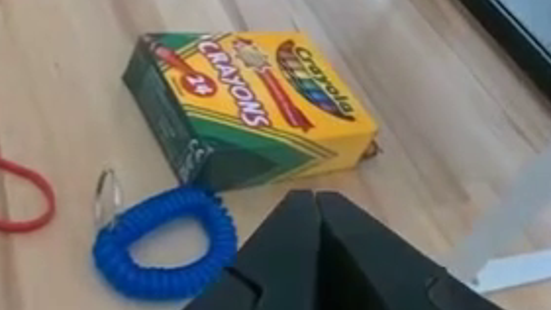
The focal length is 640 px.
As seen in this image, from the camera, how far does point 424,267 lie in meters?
0.08

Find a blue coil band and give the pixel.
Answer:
(163,238)

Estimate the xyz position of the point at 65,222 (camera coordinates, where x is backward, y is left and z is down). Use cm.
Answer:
(-22.8, 7.5, 2.4)

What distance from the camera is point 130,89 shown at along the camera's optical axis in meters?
0.29

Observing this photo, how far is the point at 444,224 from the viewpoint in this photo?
31.8cm

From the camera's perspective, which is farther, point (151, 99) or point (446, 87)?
point (446, 87)

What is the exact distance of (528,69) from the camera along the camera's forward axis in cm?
48.6

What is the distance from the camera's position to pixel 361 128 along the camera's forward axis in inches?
11.64

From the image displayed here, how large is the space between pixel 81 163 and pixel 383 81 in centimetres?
20.6

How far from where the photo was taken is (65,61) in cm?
28.4

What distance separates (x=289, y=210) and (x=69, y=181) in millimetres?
165

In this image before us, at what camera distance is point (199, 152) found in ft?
0.82

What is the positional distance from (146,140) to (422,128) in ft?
0.57

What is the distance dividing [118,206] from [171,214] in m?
0.02

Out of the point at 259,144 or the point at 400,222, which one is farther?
the point at 400,222

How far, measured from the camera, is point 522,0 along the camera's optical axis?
539mm

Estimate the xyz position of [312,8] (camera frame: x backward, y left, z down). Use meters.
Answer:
(-0.418, -0.025, -0.097)

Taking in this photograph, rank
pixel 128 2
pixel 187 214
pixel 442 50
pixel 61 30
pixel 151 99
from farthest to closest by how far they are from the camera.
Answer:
1. pixel 442 50
2. pixel 128 2
3. pixel 61 30
4. pixel 151 99
5. pixel 187 214
